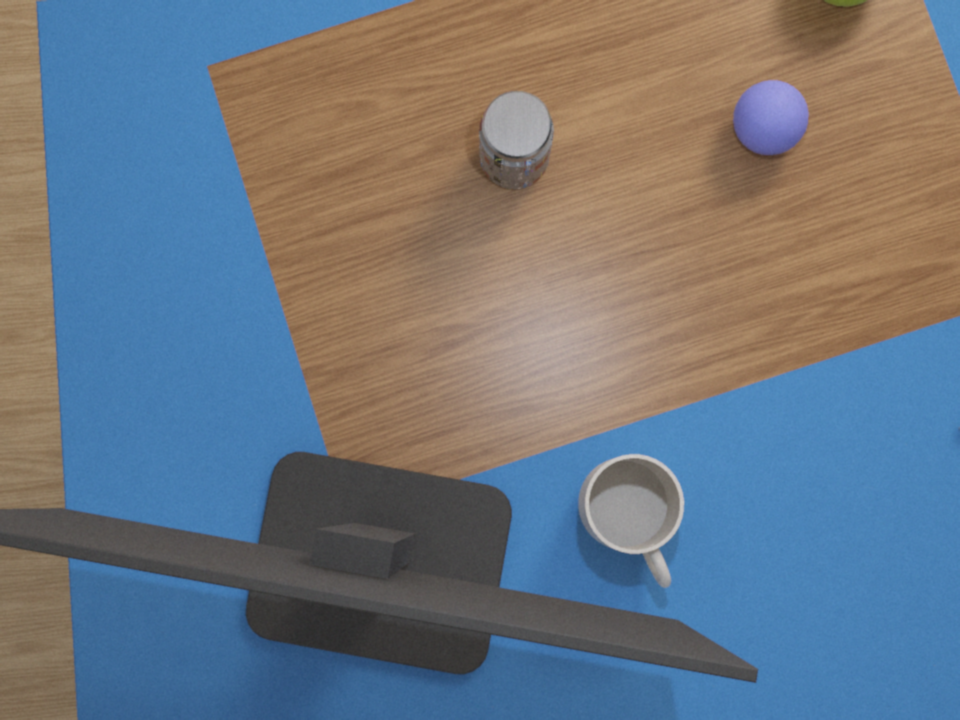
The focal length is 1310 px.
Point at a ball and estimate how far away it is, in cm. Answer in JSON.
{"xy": [770, 117], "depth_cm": 115.3}
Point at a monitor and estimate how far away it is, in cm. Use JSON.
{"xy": [367, 574], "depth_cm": 90.0}
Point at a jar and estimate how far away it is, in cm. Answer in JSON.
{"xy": [515, 139], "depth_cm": 111.0}
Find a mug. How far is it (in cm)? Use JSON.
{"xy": [633, 508], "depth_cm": 117.8}
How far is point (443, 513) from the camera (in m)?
1.172
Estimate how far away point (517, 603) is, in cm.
90.9
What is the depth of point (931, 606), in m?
1.171
